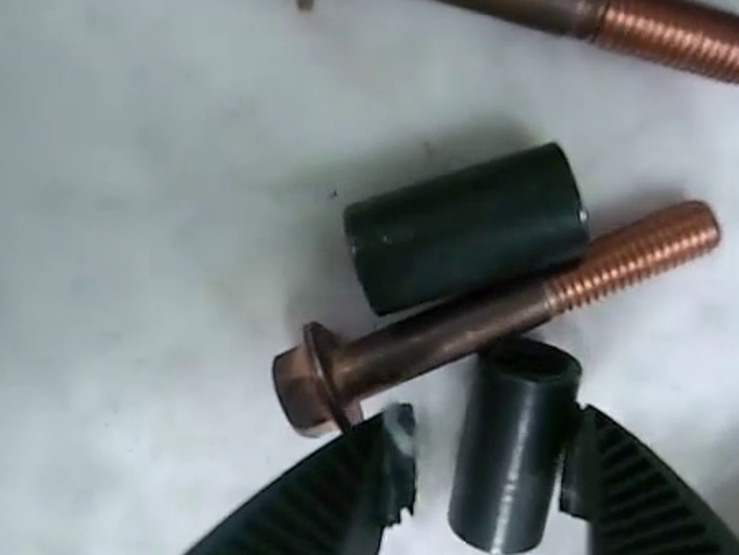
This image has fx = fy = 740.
> Actual length of the black sleeve, please. In cm, please. No need to be exact.
About 4 centimetres, I think.
> Give the 3D distance separating the copper bolt located at (489,315) and the black sleeve located at (514,448). In cm, please. No need to be exact.
Just about 2 centimetres.
> how far away is the black sleeve from the camera in this shot
In cm, please. No need to be exact.
Maybe 12 centimetres.
> From the camera, how far is the copper bolt? In cm, please. No need to be exact.
Somewhere near 12 centimetres.
